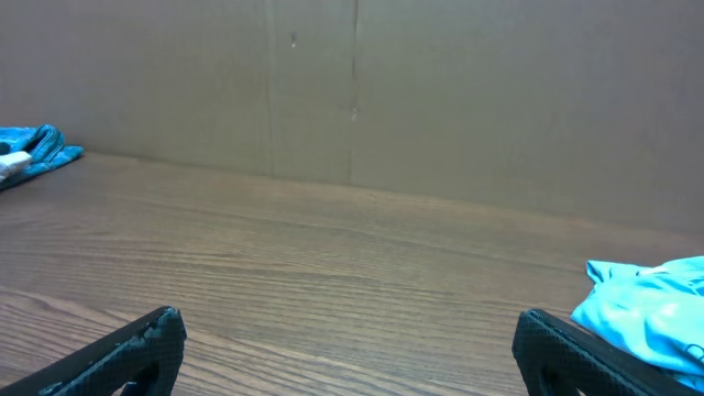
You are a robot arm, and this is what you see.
How far forward along the gripper's axis does the T-shirt at pixel 651,310 sit relative to the gripper's fingertips in centimetres? Spell it out.
Answer: Nineteen centimetres
What's the lateral misalignment of the T-shirt at pixel 651,310 relative to the jaws in centimetres? Spell it out.
Answer: Right by twenty-eight centimetres
